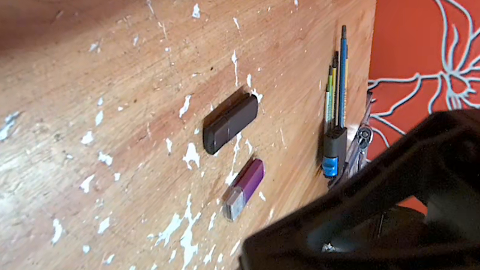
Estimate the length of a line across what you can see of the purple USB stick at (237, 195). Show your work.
Actual size ≈ 4.8 cm
Endpoints: (224, 215), (261, 161)
Apparent size = √((261 − 224)² + (215 − 161)²) = 65 px
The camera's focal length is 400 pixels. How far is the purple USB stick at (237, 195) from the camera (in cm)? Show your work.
Distance = focal length × actual size ÷ apparent size = 400 × 4.8 ÷ 65 = 29.5 cm
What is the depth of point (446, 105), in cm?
76.7
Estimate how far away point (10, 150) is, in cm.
12.2
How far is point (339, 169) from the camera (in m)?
0.476
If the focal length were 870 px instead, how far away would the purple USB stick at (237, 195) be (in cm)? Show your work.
Distance = focal length × actual size ÷ apparent size = 870 × 4.8 ÷ 65 = 64.2 cm
